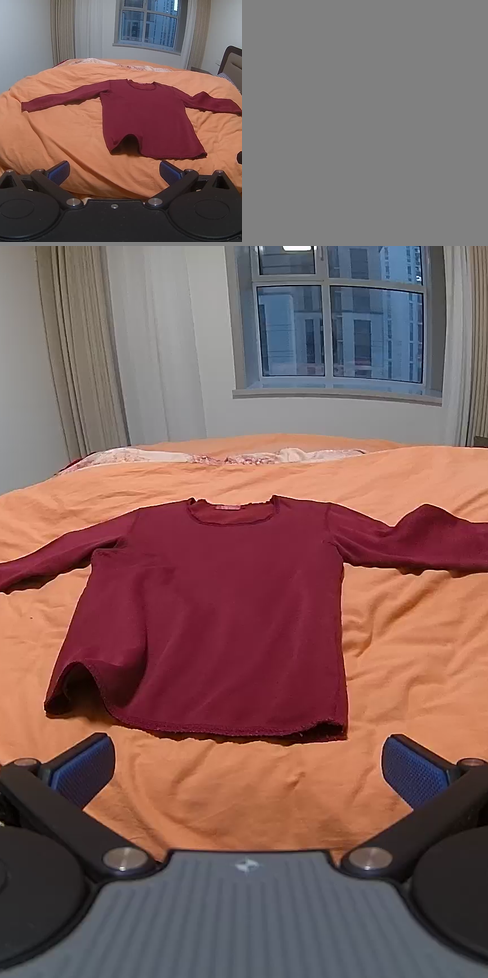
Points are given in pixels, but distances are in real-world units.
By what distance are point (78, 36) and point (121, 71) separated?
2.222 m

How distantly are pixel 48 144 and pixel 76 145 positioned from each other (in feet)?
0.288

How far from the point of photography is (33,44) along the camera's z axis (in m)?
1.777

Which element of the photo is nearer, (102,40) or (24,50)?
(24,50)

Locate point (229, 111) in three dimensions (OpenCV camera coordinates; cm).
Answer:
(59.3, -6.3, 58.6)

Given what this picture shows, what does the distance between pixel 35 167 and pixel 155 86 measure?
0.702 m

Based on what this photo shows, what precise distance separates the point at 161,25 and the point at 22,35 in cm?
294.7

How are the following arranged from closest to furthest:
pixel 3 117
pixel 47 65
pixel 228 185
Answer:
1. pixel 228 185
2. pixel 3 117
3. pixel 47 65

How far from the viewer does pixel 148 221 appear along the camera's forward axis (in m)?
0.046

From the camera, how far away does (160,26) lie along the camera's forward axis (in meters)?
2.712

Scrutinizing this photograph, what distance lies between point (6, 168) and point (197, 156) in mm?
680

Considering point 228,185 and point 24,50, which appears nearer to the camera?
point 228,185

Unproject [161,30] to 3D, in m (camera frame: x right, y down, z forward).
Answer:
(0.996, -2.217, 2.761)

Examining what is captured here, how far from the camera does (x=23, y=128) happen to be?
1.369 feet

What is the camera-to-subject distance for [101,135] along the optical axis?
0.457 meters

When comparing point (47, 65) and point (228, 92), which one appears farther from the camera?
point (47, 65)

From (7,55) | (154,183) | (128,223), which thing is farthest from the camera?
(7,55)

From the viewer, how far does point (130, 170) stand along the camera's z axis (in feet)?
1.145

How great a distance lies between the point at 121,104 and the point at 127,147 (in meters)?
0.214

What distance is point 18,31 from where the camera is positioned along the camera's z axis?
130.8cm

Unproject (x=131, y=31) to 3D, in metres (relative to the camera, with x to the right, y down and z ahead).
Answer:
(0.276, -2.155, 2.818)

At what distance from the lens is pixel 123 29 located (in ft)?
9.152

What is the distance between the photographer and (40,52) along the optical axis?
2026 mm
